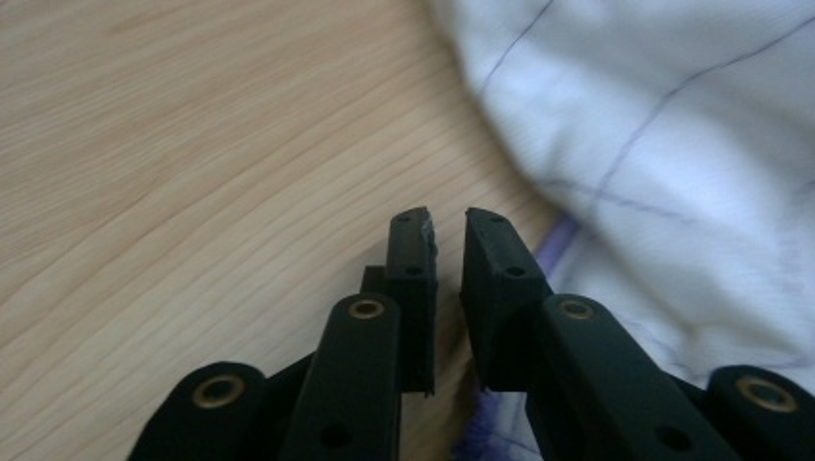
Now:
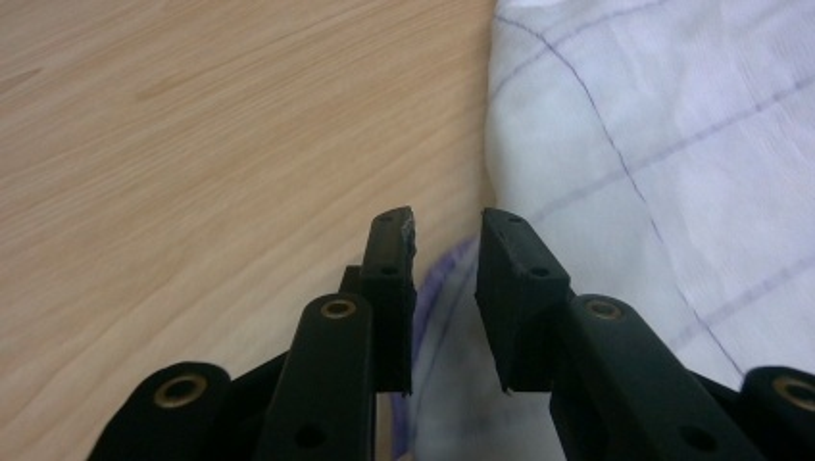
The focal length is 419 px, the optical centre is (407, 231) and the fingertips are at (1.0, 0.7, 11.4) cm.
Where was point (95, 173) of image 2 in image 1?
[65, 99]
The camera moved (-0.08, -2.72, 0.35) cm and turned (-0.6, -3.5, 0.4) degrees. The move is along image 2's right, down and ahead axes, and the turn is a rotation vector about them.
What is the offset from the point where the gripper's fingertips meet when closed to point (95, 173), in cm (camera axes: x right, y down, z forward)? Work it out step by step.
Match in image 1: (65, 99)
Lens distortion: small
With the camera's turn undone = (65, 99) rotated by (0.6, 3.5, -0.4) degrees = (104, 103)
Shift in y = 103 − 173 = -70 px
Pixels from centre = 103 − 231 = -128 px
Depth = (focal length × move down − pixels from centre × move ahead) / shift = (419 × (-2.72) − (-128) × 0.35) / (-70) = (-1139.68 − (-44.8)) / (-70) = -1094.88 / (-70) = 15.6 cm
Right of the camera ≈ -11.8 cm
Down from the camera ≈ -2.2 cm
Offset = (right, down, depth) − fingertips = (-11.8, -2.2, 15.6) − (1.0, 0.7, 11.4) = (-12.8, -2.9, 4.2) cm
Between the fingers? no
